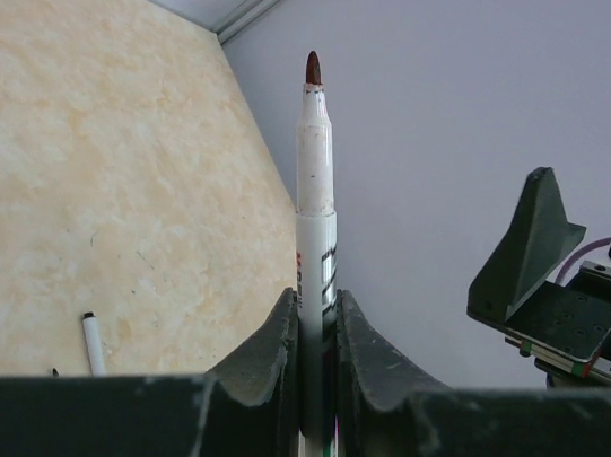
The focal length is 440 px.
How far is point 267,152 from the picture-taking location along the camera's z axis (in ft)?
2.536

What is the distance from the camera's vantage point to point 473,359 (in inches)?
28.74

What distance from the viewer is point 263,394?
64 millimetres

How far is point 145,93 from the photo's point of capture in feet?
1.803

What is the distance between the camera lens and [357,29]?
0.749 metres

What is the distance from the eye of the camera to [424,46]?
2.327ft

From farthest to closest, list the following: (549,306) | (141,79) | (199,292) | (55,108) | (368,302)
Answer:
(368,302) > (141,79) > (199,292) > (55,108) > (549,306)

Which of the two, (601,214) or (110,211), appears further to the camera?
(601,214)

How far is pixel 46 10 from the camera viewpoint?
1.526 feet

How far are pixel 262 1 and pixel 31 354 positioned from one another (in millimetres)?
702

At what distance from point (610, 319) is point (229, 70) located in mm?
719

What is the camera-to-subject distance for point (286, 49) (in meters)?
0.804

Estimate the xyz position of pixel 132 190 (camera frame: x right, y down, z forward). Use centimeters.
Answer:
(-17.7, -3.9, 45.8)

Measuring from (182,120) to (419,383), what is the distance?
1.889 feet

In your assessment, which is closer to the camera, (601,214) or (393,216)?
(601,214)

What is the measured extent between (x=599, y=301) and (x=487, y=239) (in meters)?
0.498

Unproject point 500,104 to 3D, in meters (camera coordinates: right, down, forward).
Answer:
(0.300, -0.190, 0.672)

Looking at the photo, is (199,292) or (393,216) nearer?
(199,292)

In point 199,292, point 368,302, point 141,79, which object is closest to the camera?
point 199,292

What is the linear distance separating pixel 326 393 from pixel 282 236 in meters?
0.580

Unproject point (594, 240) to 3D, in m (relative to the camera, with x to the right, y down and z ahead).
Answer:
(0.429, 0.018, 0.637)

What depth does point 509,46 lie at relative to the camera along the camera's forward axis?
65.9 cm

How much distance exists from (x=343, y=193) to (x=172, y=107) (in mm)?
332
